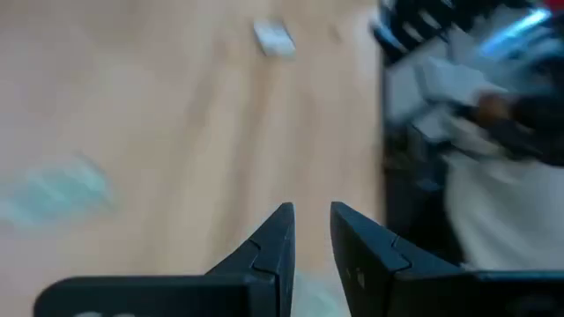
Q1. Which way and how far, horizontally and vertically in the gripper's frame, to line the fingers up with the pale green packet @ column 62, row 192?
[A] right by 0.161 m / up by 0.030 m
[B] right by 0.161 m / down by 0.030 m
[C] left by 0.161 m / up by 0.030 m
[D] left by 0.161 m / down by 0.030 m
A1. [D] left by 0.161 m / down by 0.030 m

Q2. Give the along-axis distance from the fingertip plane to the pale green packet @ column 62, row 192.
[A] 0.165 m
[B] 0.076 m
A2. [B] 0.076 m

